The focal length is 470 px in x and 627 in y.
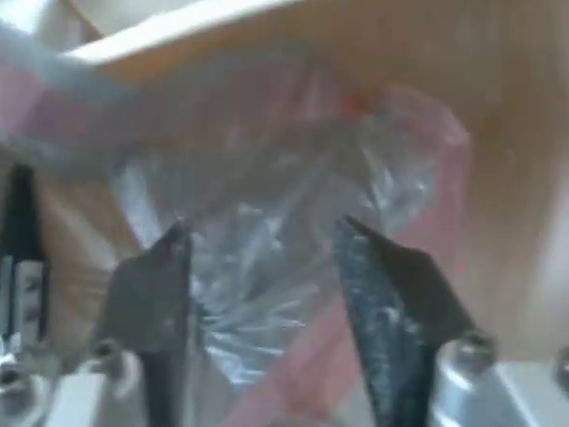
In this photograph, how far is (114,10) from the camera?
50.3cm

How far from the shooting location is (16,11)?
53.9 centimetres

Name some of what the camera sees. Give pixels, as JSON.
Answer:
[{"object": "bag", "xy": [263, 237]}]

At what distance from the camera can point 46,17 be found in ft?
1.829

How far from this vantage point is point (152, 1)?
473mm
